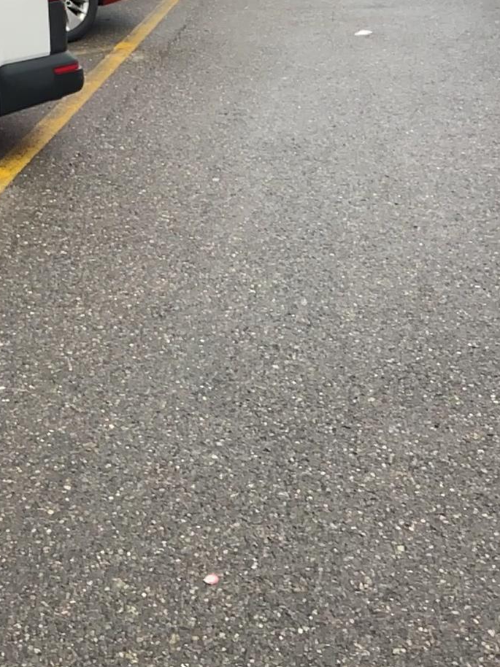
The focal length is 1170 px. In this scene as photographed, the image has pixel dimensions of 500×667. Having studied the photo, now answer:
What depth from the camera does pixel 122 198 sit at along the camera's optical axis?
4.67 m

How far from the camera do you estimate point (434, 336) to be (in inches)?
141

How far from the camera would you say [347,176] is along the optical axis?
15.8 feet

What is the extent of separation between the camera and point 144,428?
10.1ft

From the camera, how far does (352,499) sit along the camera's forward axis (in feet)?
9.11

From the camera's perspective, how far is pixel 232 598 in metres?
2.46

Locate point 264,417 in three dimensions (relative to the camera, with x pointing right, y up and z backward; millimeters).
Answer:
(39, -219, -3126)

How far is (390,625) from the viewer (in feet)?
7.76

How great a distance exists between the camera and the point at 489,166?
4.93 metres

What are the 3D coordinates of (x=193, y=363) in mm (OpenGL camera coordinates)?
(-163, -84, -3412)

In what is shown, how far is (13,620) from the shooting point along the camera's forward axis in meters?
2.39
